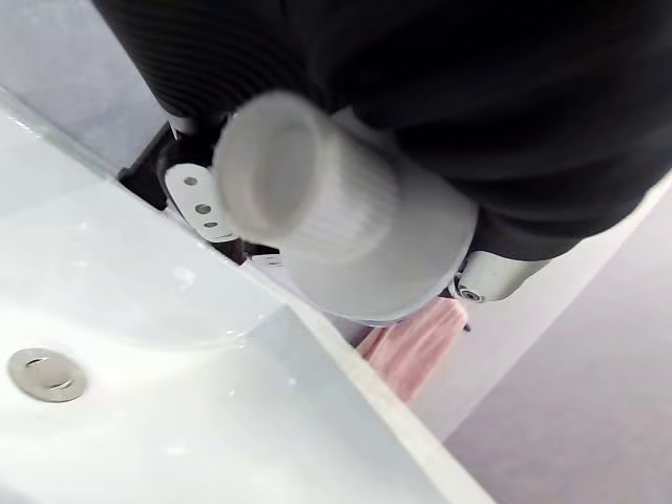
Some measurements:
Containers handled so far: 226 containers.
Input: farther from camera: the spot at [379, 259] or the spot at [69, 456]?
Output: The spot at [69, 456].
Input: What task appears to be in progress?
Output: A gripper appears to be handling a white container beside a white basin.
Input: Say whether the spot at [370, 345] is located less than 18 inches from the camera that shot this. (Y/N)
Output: N.
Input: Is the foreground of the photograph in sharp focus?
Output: No, it is blurred.
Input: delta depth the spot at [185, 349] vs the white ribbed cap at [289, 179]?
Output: About 10.8 inches.
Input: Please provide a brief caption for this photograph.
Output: Gripper holding a white container beside a basin
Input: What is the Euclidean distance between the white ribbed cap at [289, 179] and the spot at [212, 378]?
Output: About 13.0 inches.
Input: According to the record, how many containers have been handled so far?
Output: 226 containers
